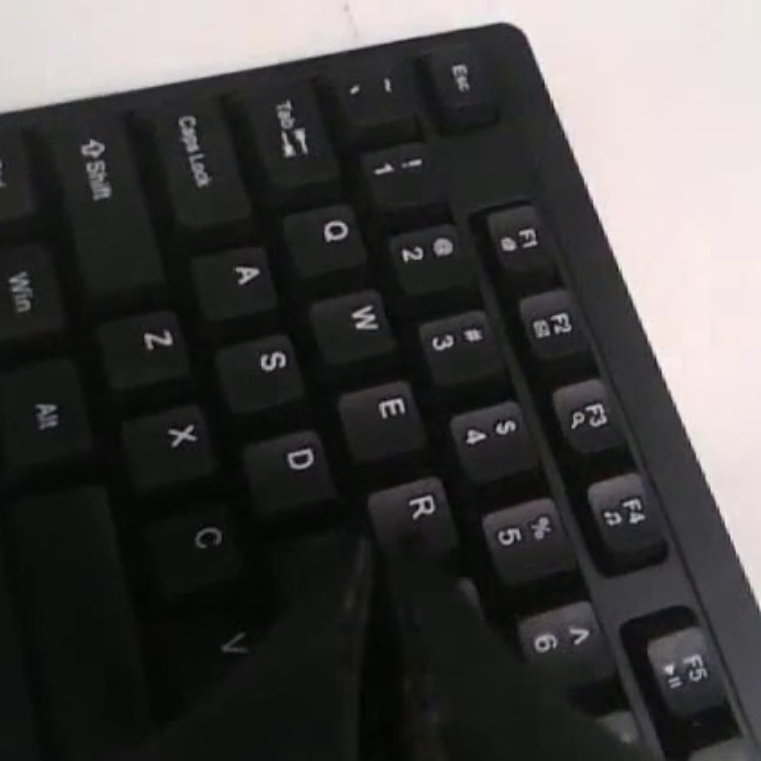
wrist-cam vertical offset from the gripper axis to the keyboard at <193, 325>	28 millimetres up
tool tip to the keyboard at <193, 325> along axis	59 millimetres
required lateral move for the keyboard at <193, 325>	Left
